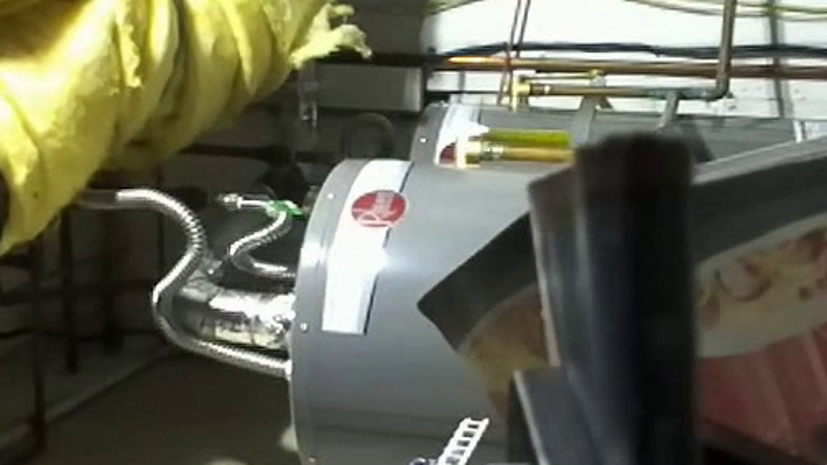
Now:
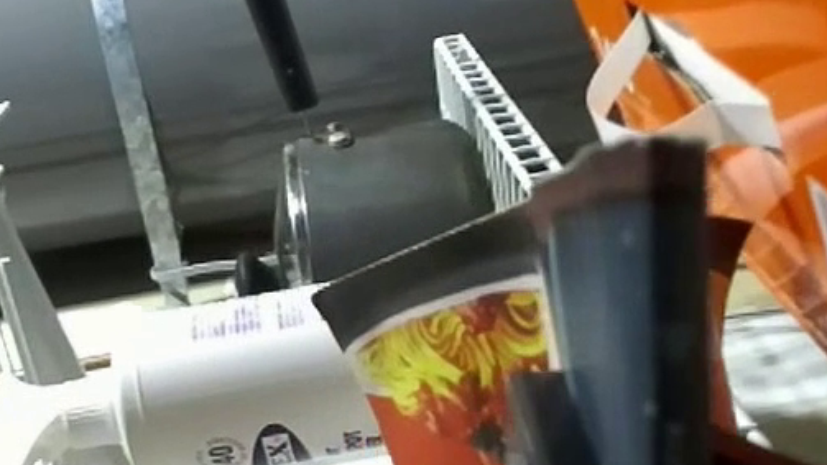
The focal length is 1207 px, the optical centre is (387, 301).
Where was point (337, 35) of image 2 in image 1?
hidden
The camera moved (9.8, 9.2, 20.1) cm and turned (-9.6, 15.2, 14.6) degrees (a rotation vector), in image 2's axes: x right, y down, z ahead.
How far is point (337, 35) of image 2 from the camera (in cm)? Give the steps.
In image 1: hidden, so can't triangulate
Depth ≈ 125.8 cm
